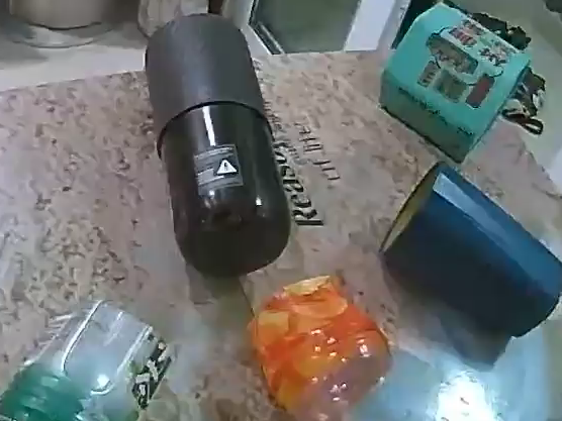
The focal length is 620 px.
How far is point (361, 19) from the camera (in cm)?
121.6
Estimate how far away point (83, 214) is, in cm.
39.4
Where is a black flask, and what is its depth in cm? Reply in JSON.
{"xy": [216, 156], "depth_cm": 34.7}
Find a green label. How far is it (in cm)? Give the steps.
Position in the image: (80, 394)
Edges: (36, 358), (139, 414)
Size in pixels = sqrt((139 - 36)**2 + (414 - 358)**2) = 117 px
Real size ~ 5.3 cm
Depth = focal length * real size / size in pixels = 620 * 5.3 / 117 = 28.1 cm
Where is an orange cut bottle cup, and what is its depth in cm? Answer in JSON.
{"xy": [317, 348], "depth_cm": 29.5}
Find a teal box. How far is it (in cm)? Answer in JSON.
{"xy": [454, 76], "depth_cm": 43.0}
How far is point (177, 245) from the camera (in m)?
0.39
